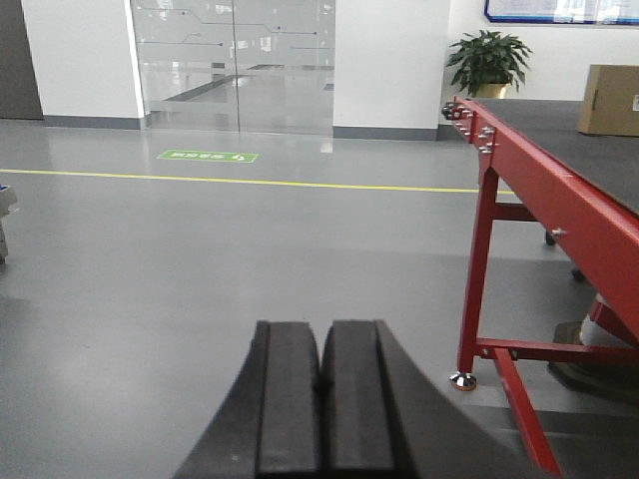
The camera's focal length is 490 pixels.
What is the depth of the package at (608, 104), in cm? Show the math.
Physical size ~ 15.7 cm
Edges: (608, 65), (608, 135)
Size in the image = 135 - 65 = 70 px
Depth = focal length * physical size / size in the image = 490 * 15.7 / 70 = 109.9 cm
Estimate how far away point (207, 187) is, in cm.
307.9
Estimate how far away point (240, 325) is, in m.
1.706
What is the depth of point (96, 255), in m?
2.175
